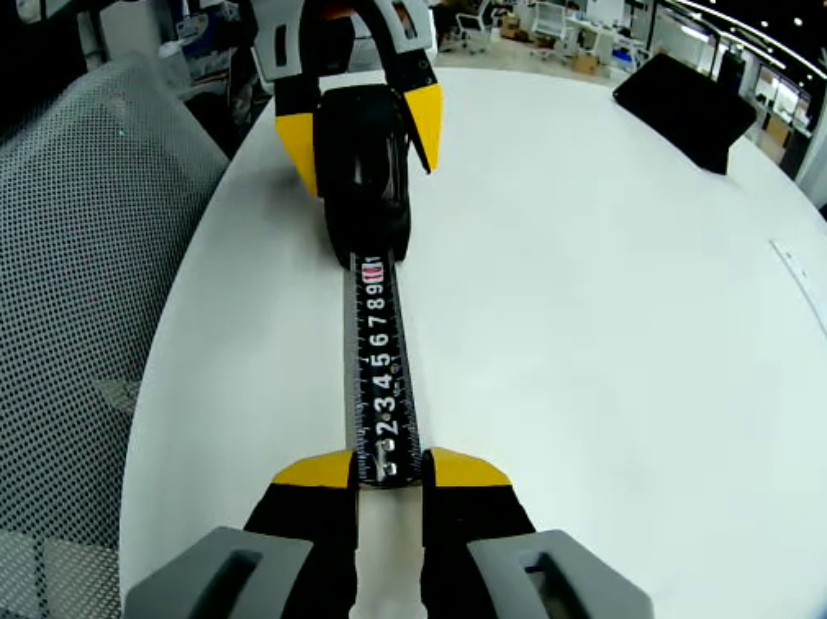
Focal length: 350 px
Let's figure out how wide the tape measure is. Measure in mm. Just the number. -> 23
Say the depth of the tape measure. Measure in mm. Just the number. -> 131
